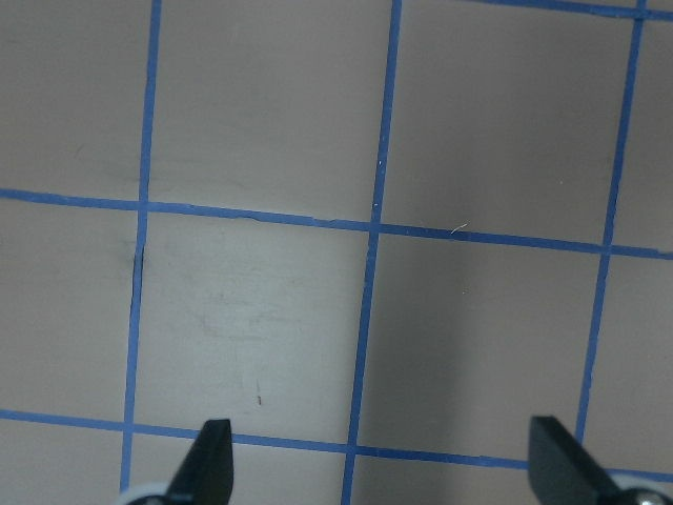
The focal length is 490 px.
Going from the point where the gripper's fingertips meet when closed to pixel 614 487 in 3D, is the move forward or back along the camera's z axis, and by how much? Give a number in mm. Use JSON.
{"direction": "back", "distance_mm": 49}

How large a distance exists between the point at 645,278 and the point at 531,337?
0.132m

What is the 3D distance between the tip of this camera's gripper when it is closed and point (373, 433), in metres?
0.383

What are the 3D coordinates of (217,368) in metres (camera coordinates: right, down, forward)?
(-0.131, 0.124, 0.514)

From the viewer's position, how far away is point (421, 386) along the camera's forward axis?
1.685 ft

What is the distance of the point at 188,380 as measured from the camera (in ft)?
1.690

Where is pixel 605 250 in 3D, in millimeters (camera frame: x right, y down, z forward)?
(273, -1, 502)

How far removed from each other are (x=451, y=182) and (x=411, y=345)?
17.4 centimetres

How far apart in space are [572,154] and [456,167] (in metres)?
0.118

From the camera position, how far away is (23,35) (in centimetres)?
48.9

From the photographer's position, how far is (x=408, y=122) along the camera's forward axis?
494 millimetres

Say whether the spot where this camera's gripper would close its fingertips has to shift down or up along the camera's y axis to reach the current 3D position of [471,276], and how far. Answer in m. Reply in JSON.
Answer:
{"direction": "up", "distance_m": 0.033}

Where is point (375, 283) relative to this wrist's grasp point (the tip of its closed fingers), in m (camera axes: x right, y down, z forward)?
(0.024, -0.025, 0.346)

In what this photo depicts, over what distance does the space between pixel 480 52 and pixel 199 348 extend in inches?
16.49

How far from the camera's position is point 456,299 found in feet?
1.662

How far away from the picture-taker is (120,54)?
1.608ft

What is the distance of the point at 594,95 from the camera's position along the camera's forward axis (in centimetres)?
49.0

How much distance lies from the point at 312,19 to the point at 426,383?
1.282 ft

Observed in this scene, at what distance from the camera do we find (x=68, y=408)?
518mm

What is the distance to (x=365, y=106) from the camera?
1.616 feet

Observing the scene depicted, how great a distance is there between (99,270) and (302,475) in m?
0.305

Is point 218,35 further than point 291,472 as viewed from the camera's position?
No

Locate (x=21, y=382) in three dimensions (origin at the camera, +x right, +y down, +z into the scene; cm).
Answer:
(-34.1, 13.9, 51.6)
